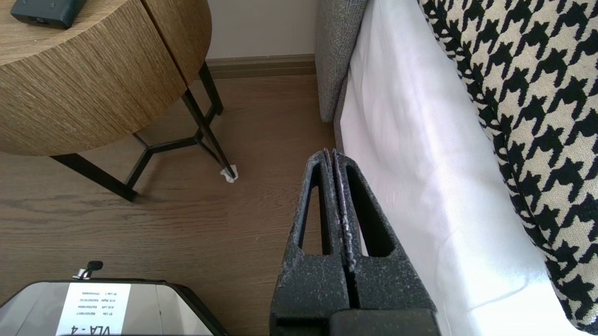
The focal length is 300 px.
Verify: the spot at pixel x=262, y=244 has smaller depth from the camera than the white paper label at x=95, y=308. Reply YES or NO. NO
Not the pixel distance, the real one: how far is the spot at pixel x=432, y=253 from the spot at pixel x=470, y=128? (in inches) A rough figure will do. 4
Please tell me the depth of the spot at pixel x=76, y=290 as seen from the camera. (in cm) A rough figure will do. 53
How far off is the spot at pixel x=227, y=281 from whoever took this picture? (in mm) 745
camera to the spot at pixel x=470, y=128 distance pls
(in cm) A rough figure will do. 23
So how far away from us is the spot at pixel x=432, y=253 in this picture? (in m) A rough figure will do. 0.26
